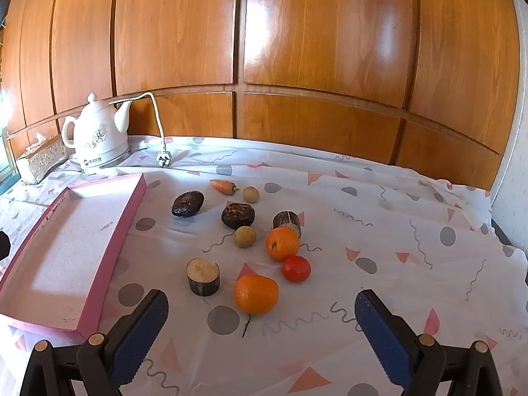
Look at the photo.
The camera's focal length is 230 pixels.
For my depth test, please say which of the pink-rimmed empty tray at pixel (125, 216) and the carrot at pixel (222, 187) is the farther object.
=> the carrot
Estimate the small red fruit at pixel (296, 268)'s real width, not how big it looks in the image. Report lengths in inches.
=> 1.3 inches
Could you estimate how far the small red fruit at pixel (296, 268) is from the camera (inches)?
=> 9.3 inches
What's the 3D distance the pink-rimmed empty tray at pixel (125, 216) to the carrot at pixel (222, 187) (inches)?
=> 6.4 inches
